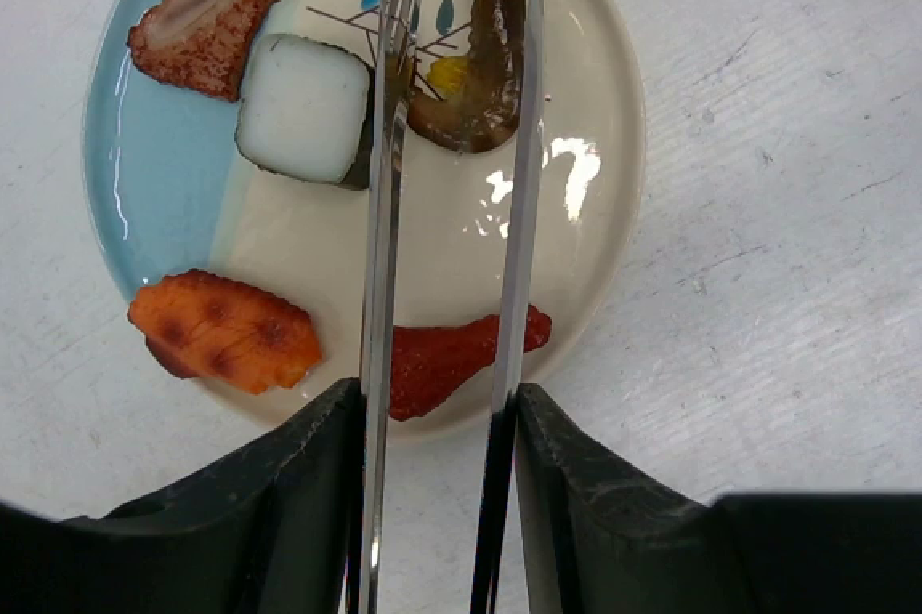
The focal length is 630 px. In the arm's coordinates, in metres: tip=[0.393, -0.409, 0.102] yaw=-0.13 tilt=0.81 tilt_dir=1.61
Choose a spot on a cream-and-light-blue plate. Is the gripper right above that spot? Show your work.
Cream-and-light-blue plate: at (586, 239)
Spot straight below the gripper: (480, 357)
Error right in the image: about 0.035 m
Error up in the image: about 0.039 m
Image right, in the arm's axes = (cos(yaw), sin(yaw)) = (cos(-0.13), sin(-0.13)) = (0.992, -0.130)
Image up, in the arm's axes = (-sin(yaw), cos(yaw)) = (0.130, 0.992)
Move = error right * image right + error up * image up = 0.035 * (0.992, -0.130) + 0.039 * (0.130, 0.992) = (0.040, 0.034) m
Target = tip + move = (0.393, -0.409) + (0.040, 0.034) = (0.433, -0.375) m
Length of the move = sqrt(0.040^2 + 0.034^2) = 0.052 m
Lined up (within 0.02 m)? 0.052 >= 0.02, so no
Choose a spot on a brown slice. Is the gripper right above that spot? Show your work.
Brown slice: at (217, 5)
Spot straight below the gripper: (480, 357)
Error right in the image: about -0.094 m
Error up in the image: about 0.122 m
Image right, in the arm's axes = (cos(yaw), sin(yaw)) = (cos(-0.13), sin(-0.13)) = (0.992, -0.130)
Image up, in the arm's axes = (-sin(yaw), cos(yaw)) = (0.130, 0.992)
Move = error right * image right + error up * image up = -0.094 * (0.992, -0.130) + 0.122 * (0.130, 0.992) = (-0.077, 0.133) m
Target = tip + move = (0.393, -0.409) + (-0.077, 0.133) = (0.316, -0.276) m
Length of the move = sqrt((-0.077)^2 + 0.133^2) = 0.154 m
Lined up (within 0.02 m)? 0.154 >= 0.02, so no
